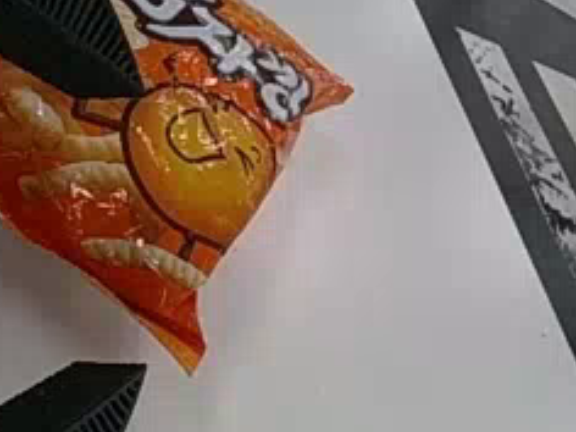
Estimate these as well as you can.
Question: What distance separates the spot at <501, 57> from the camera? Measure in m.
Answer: 2.792m

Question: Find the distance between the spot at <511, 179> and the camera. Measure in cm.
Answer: 218.3cm

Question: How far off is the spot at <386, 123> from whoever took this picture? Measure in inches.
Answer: 17.9in

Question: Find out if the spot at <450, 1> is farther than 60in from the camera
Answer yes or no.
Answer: yes

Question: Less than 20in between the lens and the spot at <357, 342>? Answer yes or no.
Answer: yes

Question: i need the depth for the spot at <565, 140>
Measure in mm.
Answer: 2745mm

